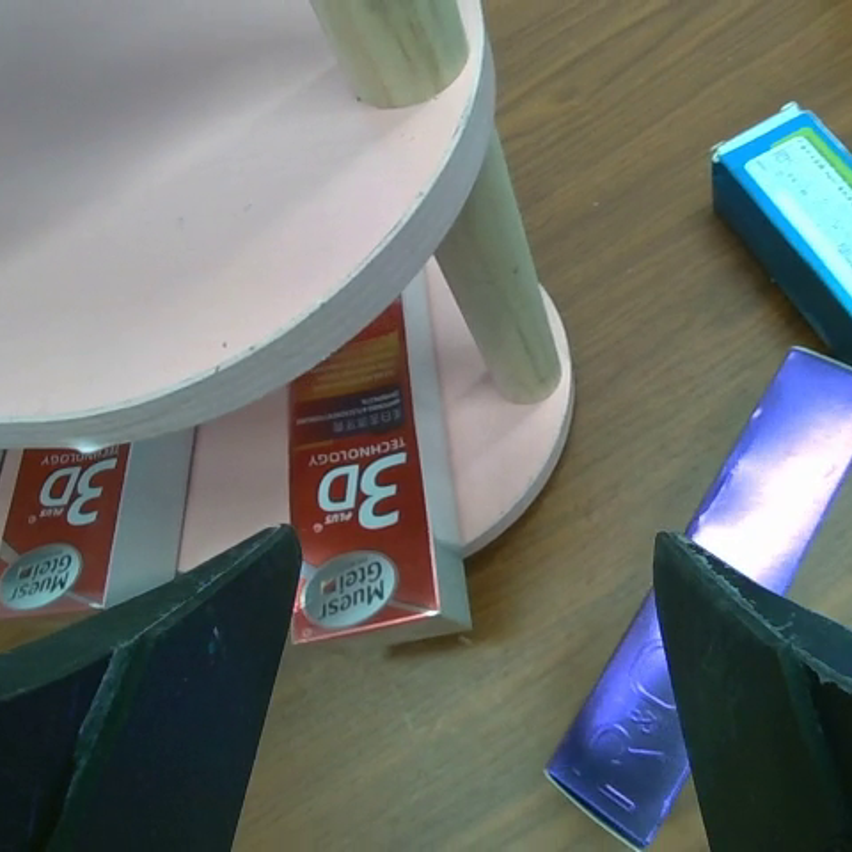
Query: Listing them left to right as the camera sees them, which should I name first, the purple toothpaste at 749,535 or the wooden shelf post at 501,251?
(A) the purple toothpaste (B) the wooden shelf post
Result: (B)
Query: If the gripper swept sideways toward the purple toothpaste at 749,535, which of its sides, right or left, would the gripper reach first, as seen from the camera?
(A) right (B) left
Result: (B)
Query: If this image were a map with north pointing up, which of the wooden shelf post at 501,251 or the purple toothpaste at 749,535 would lie further north?
(A) the wooden shelf post (B) the purple toothpaste
Result: (A)
Query: Trimming the image upward from its lower edge, which of the purple toothpaste at 749,535 or the wooden shelf post at 501,251 is the last to be trimmed off?
(A) the wooden shelf post (B) the purple toothpaste
Result: (A)
